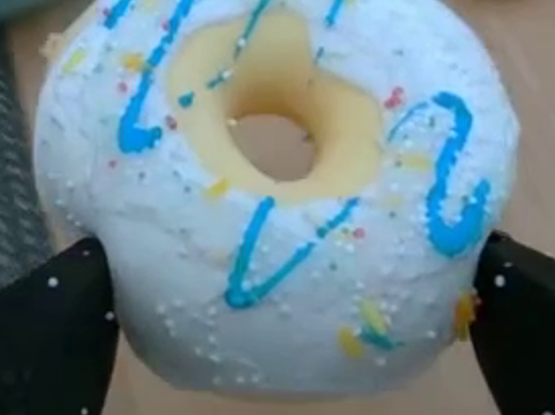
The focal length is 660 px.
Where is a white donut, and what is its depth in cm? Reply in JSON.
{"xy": [291, 281], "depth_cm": 8.4}
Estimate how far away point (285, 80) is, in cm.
10.2
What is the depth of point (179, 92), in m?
0.095
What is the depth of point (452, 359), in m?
0.151
